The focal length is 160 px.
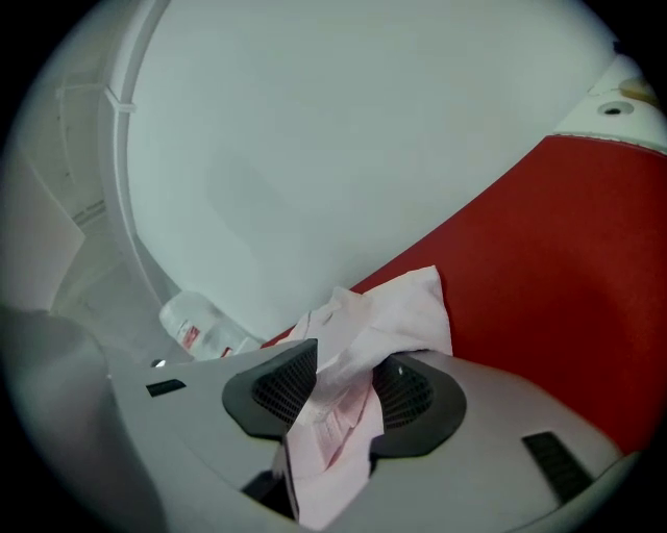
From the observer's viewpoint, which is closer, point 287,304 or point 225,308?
point 287,304

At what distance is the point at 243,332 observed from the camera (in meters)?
0.77

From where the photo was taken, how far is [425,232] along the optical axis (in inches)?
9.94

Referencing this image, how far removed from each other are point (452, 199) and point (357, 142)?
17.5cm

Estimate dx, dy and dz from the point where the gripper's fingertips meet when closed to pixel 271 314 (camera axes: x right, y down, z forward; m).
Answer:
(-0.261, 0.140, 0.453)

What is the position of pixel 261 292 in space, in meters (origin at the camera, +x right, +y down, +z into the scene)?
(-0.270, 0.092, 0.492)

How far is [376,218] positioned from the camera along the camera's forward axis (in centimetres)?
26.4

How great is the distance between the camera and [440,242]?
0.21m

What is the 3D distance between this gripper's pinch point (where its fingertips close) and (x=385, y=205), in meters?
0.22

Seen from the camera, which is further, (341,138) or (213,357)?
(213,357)

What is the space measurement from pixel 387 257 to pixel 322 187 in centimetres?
17.8

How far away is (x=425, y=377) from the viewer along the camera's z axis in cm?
5.9

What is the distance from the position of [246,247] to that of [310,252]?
199mm

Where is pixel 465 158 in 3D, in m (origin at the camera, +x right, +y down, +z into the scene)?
(0.187, -0.160, 0.171)

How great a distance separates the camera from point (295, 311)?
1.627 ft

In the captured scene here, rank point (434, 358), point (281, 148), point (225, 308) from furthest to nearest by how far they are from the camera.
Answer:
point (225, 308) > point (281, 148) > point (434, 358)

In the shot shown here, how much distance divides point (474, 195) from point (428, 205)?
0.261 ft

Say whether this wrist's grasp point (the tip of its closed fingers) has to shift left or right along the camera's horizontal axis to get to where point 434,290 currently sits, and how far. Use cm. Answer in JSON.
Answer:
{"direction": "right", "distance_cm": 10.4}

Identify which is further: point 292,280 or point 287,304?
point 287,304

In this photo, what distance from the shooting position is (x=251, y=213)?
0.33 m

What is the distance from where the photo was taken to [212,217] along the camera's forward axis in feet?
1.21

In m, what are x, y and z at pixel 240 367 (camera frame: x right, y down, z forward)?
(-0.050, 0.051, 0.062)

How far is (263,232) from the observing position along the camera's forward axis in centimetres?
35.0

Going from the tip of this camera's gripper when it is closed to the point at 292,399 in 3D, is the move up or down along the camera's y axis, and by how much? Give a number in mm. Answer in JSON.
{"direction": "down", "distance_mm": 32}

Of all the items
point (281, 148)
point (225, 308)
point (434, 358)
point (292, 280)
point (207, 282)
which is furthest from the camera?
point (225, 308)

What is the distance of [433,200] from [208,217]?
560mm

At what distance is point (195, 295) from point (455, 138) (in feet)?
3.87
